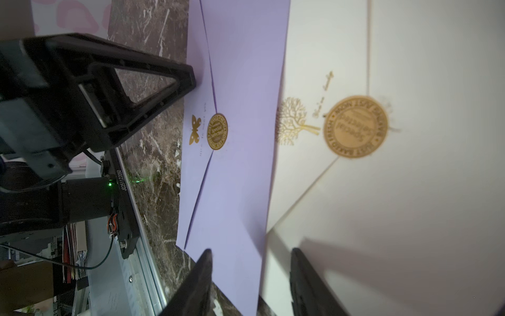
### Which object is farther from the gripper's fingertips in 3D space, the gold seal near x=356, y=119 or the gold butterfly near x=193, y=138?
The gold butterfly.

### quick one: in the image, would the gold butterfly near x=193, y=138 go down or up to get to the lilac envelope near x=235, y=31?
Up.

### Thinking about the lilac envelope near x=235, y=31, would the gold seal near x=356, y=119 need to go farther away from the camera or closer to the camera to end up in the same spot?
Farther.

### If the lilac envelope near x=235, y=31 stays put, which way does the gold seal near x=356, y=119 go to reach it, right or left?
Left.

